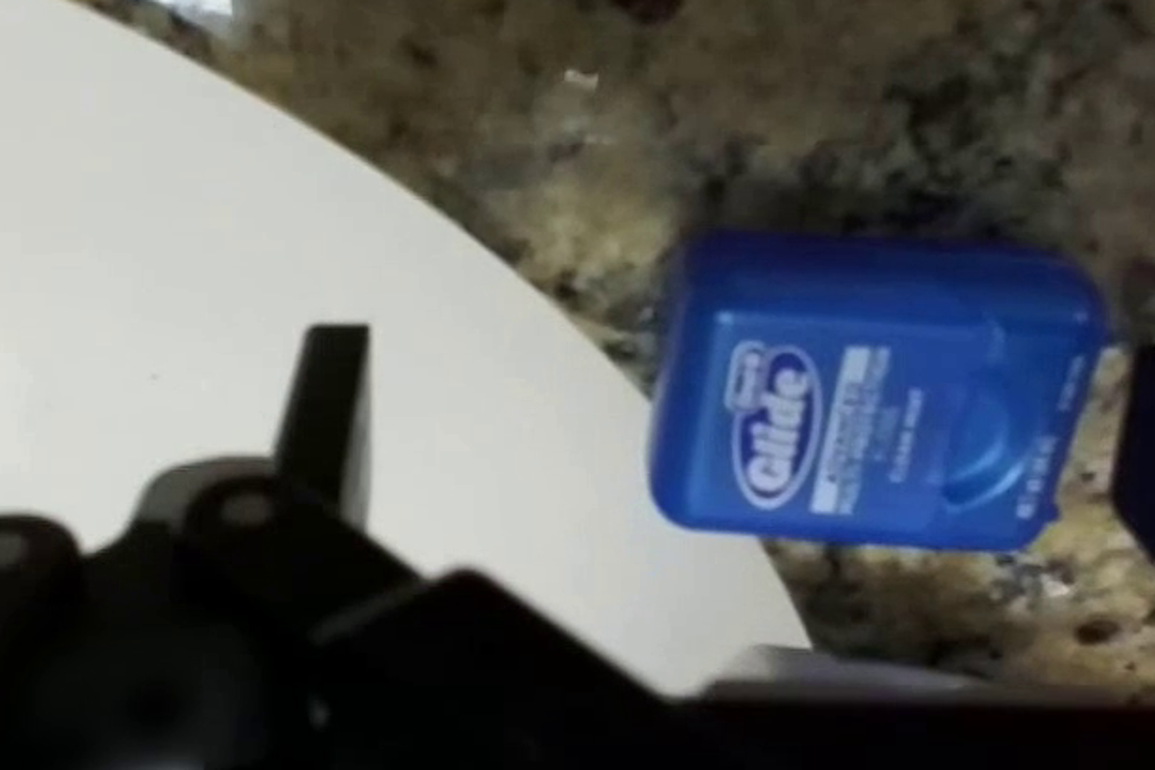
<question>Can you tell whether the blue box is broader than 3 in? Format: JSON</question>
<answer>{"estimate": false}</answer>
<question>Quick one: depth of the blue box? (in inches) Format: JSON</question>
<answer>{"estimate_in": 6.5}</answer>
